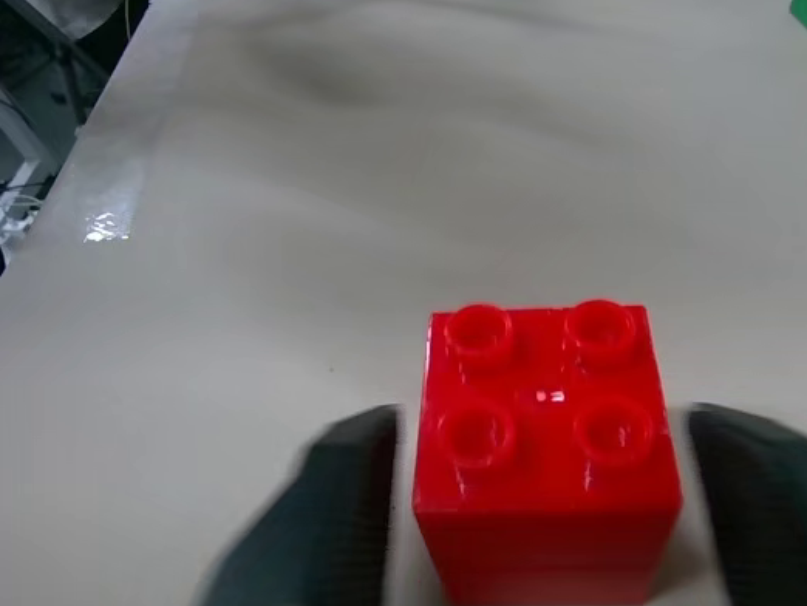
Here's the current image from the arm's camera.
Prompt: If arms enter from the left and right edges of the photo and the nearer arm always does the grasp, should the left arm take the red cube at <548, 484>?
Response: no

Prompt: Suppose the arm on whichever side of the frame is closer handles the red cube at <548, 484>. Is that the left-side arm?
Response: no

